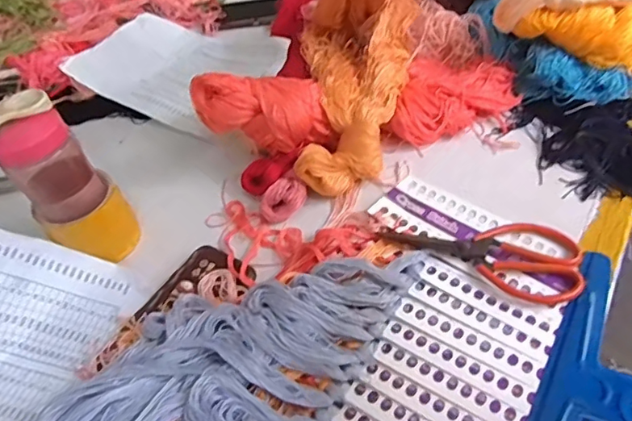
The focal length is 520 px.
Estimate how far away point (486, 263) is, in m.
0.537
